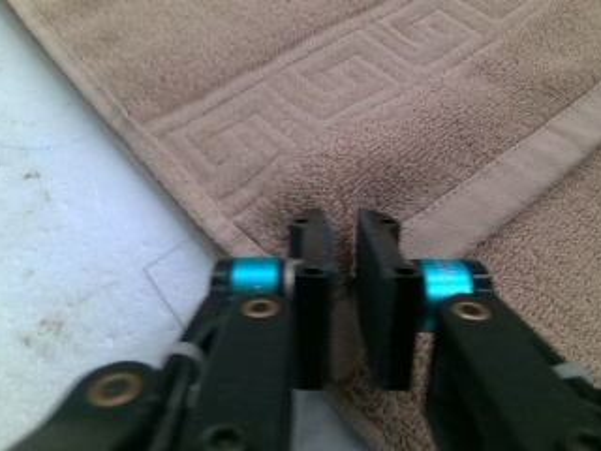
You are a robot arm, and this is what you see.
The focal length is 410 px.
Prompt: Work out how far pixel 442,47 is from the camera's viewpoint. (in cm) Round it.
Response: 17 cm

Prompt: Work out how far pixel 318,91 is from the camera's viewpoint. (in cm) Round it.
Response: 15 cm

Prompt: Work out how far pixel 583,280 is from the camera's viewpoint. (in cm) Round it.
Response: 10 cm

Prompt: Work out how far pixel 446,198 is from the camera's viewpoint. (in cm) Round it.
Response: 12 cm

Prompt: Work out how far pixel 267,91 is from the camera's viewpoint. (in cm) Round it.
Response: 14 cm

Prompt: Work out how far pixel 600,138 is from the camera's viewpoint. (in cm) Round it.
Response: 14 cm

